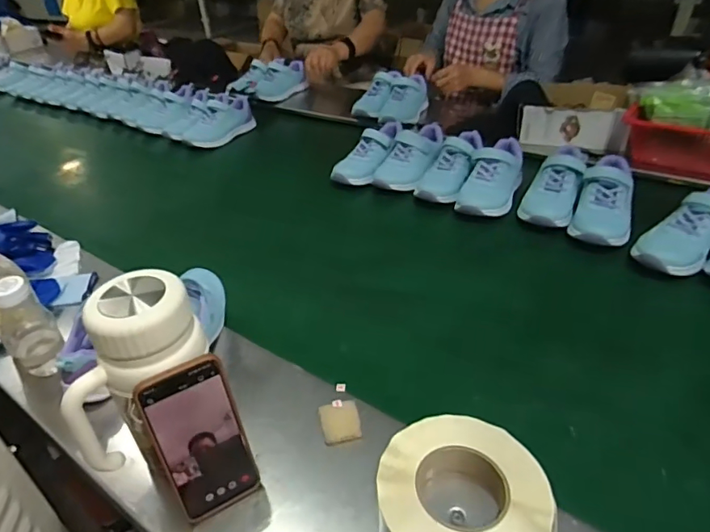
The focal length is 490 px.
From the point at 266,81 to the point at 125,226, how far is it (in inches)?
27.83

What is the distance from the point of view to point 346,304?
2.573 ft

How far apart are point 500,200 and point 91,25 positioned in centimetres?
207.4

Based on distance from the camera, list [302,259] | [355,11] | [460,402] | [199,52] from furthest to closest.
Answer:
[199,52] > [355,11] > [302,259] > [460,402]

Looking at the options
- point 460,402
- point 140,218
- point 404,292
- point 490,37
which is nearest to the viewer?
point 460,402

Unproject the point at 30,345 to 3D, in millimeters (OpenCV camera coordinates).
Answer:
(-421, 104, 618)

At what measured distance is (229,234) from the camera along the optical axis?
38.23 inches

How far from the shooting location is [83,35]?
7.015ft

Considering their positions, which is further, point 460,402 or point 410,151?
point 410,151

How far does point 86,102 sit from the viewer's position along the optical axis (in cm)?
153.1

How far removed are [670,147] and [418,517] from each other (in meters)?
0.897

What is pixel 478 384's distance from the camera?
0.611 m

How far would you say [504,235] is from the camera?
91.5 cm

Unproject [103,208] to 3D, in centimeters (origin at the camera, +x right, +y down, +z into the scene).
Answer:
(-56.3, -12.8, 107.4)

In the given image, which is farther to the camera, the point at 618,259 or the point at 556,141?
the point at 556,141

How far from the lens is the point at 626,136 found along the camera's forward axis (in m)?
1.045

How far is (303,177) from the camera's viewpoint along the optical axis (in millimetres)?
1104

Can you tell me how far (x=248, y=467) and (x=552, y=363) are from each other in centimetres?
38.3

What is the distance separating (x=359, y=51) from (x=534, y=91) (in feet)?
1.991

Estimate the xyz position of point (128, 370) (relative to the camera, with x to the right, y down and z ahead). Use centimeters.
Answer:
(-19.8, 9.1, 42.1)

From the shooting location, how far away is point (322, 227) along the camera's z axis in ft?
3.250

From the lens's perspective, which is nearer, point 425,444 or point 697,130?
point 425,444

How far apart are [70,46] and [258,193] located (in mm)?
1726
